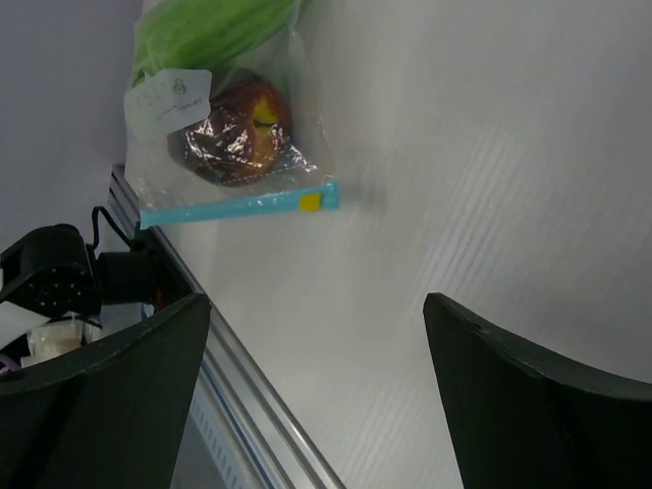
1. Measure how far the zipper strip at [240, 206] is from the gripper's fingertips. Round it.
The gap is 14 centimetres.
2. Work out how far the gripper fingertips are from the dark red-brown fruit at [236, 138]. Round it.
14 centimetres.
